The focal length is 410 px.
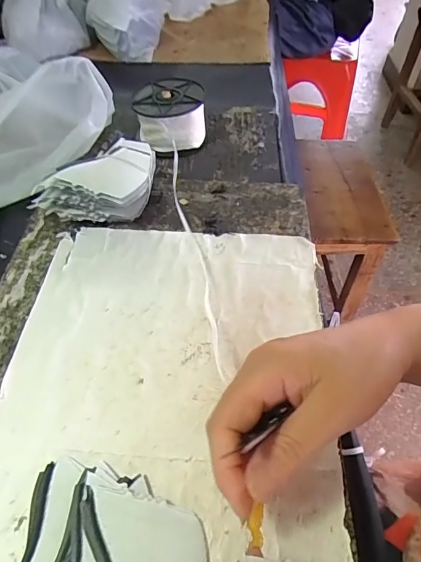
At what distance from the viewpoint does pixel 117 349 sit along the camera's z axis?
13.47 inches

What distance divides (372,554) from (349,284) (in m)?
0.618

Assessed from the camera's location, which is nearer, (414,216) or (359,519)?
(359,519)

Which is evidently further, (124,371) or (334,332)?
(124,371)

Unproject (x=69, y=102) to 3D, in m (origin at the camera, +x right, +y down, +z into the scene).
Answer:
(-0.163, -0.207, 0.484)

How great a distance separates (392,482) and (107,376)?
0.968 feet

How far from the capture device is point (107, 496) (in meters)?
0.251

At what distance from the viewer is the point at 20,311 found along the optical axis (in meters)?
0.366

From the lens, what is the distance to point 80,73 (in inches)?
17.80

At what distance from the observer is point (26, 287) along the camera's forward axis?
0.382m

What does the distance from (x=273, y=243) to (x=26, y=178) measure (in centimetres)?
31.1

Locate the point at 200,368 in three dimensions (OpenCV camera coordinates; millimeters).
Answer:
(-8, 70, 332)

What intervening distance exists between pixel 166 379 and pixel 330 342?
0.490 feet

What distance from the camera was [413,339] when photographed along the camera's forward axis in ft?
0.790

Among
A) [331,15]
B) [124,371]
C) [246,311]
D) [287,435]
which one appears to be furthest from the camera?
[331,15]

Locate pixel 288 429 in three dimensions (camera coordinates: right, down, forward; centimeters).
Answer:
(3.9, 7.4, 20.6)

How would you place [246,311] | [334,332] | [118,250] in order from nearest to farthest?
[334,332] → [246,311] → [118,250]

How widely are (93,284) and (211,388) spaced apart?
0.491ft

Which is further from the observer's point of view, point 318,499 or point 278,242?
point 278,242

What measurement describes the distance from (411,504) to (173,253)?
1.052 feet

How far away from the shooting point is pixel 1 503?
10.53 inches

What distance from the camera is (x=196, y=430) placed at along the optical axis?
0.300 metres

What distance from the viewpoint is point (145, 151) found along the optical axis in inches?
17.35
